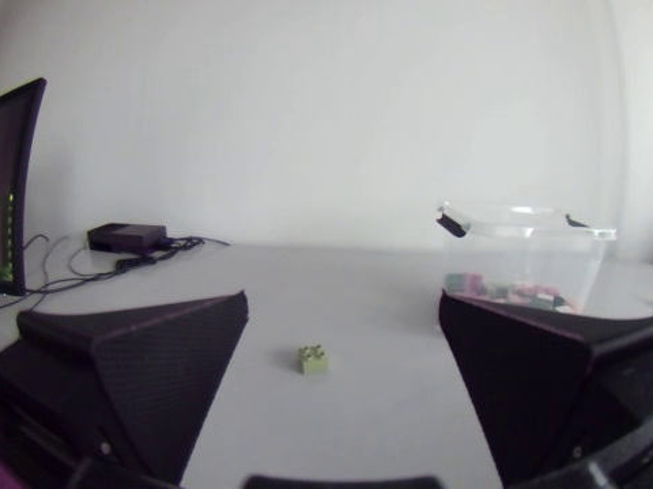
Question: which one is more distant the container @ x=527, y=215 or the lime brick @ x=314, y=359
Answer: the container

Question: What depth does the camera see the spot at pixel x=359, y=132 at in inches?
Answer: 28.7 in

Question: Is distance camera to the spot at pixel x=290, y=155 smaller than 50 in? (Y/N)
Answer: Y

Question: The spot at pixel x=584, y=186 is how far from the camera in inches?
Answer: 28.0 in

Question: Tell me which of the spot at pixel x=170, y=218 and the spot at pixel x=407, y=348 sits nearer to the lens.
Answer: the spot at pixel x=407, y=348

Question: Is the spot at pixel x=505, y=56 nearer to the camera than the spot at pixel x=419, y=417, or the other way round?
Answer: the spot at pixel x=419, y=417

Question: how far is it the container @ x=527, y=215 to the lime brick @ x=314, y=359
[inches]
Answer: 18.0 in

